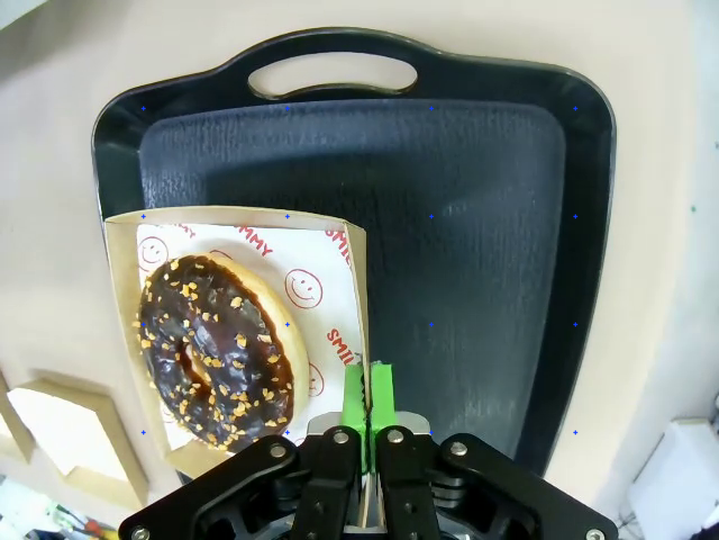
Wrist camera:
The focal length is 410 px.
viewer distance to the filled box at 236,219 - 15.4 cm
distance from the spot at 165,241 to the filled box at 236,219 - 4.1 cm
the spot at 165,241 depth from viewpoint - 16.7 cm
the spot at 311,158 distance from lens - 21.0 cm
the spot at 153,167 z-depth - 22.0 cm
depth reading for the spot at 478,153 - 20.0 cm
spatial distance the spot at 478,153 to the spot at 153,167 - 18.9 cm
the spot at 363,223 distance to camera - 22.0 cm
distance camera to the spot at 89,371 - 29.5 cm
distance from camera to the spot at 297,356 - 15.6 cm
